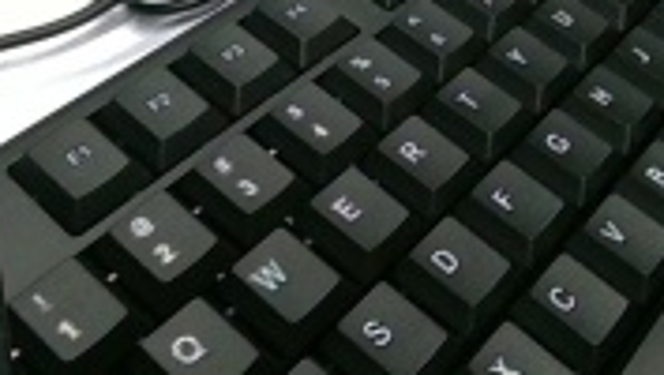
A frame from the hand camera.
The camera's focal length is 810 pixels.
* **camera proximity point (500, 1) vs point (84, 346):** Point (84, 346)
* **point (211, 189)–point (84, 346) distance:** 0.035 m
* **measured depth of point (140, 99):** 0.149 m
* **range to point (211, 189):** 0.141 m
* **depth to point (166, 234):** 0.134 m
